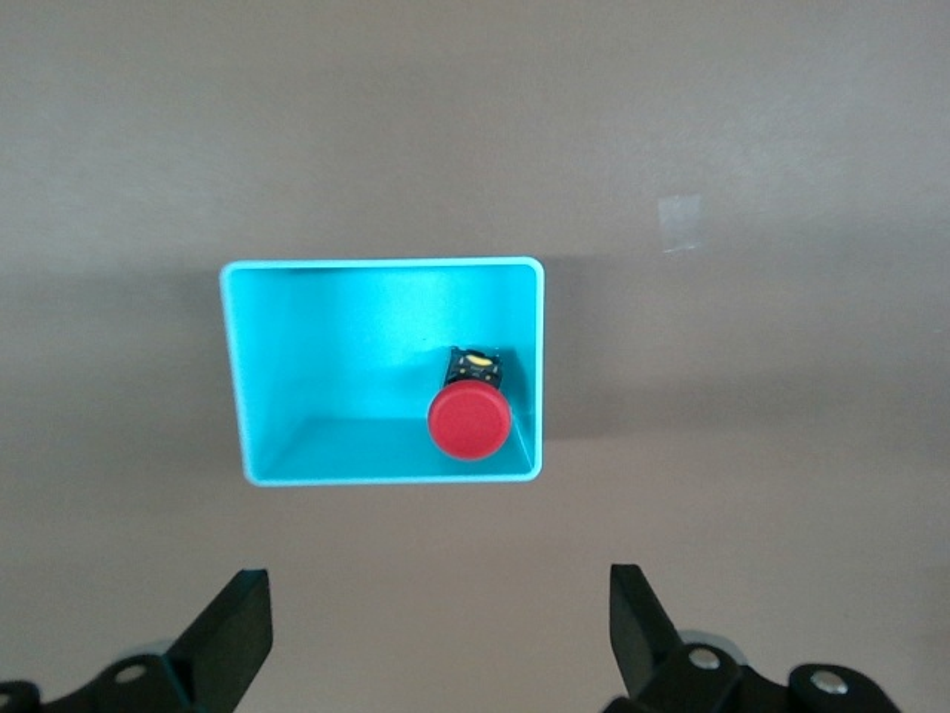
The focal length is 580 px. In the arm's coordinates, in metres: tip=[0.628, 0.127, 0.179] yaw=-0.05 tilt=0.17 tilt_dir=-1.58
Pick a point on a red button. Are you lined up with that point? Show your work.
Red button: at (469, 415)
Where the gripper would land: (454, 441)
Gap right in the picture ≈ 0.007 m
Gap up in the picture ≈ 0.012 m
Picture right, in the arm's axes = (cos(yaw), sin(yaw)) = (cos(-0.05), sin(-0.05)) = (0.999, -0.050)
Picture up, in the arm's axes = (-sin(yaw), cos(yaw)) = (0.050, 0.999)
Move = gap right × picture right + gap up × picture up = 0.007 × (0.999, -0.050) + 0.012 × (0.050, 0.999) = (0.008, 0.012) m
Goal = tip + move = (0.628, 0.127) + (0.008, 0.012) = (0.636, 0.139) m
Length of the move = √(0.008² + 0.012²) = 0.014 m
Lined up (within 0.02 m)? 0.014 < 0.02, so yes
